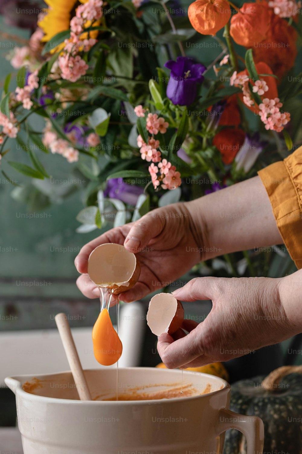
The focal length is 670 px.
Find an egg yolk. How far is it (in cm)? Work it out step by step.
Location: (106, 340)
Endpoints: (103, 309), (109, 365)
Span in the image = √((109 - 103)² + (365 - 309)²) = 56 px
Real span ≈ 5.0 cm
Depth = focal length · real span / span in the image = 670 · 5.0 / 56 = 59.8 cm
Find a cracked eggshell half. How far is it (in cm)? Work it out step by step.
Location: (114, 267)
Endpoints: (90, 254), (137, 280)
Span in the image = √((137 - 90)² + (280 - 254)²) = 54 px
Real span ≈ 5.0 cm
Depth = focal length · real span / span in the image = 670 · 5.0 / 54 = 62.0 cm
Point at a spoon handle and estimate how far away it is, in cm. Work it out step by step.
Location: (72, 356)
Endpoints: (59, 314), (86, 400)
Span in the image = √((86 - 59)² + (400 - 314)²) = 90 px
Real span ≈ 7.8 cm
Depth = focal length · real span / span in the image = 670 · 7.8 / 90 = 58.1 cm
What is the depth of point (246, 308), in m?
0.492
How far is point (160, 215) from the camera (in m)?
0.648
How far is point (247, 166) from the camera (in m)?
0.707
